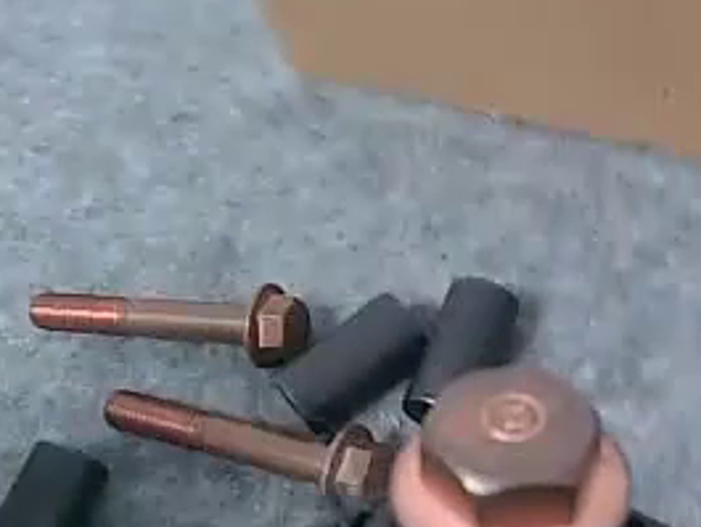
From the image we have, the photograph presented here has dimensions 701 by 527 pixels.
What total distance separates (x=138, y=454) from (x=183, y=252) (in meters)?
0.058

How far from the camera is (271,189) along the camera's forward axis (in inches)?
13.20

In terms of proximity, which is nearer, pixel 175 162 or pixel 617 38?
pixel 617 38

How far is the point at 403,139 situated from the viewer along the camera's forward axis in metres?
0.333

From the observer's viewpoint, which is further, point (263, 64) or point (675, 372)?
point (263, 64)

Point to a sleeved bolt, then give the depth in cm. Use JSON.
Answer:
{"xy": [509, 462], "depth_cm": 11.0}

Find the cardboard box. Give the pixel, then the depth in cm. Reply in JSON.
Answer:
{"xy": [630, 35], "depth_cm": 27.3}

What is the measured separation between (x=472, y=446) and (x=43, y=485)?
196mm

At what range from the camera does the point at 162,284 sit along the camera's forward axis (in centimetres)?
32.8

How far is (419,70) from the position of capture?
32.4 centimetres

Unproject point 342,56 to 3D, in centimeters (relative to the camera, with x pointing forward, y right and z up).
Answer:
(33.7, -0.2, 5.7)

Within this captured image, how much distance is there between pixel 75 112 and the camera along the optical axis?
1.214 ft

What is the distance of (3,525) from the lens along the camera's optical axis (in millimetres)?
283

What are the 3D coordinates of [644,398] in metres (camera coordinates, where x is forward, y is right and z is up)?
(0.272, 0.068, -0.031)

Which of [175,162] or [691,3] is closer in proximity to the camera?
[691,3]

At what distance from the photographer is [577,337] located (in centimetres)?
28.5

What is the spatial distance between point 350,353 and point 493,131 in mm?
81

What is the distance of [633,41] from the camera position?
0.274 meters

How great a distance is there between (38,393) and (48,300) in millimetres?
24
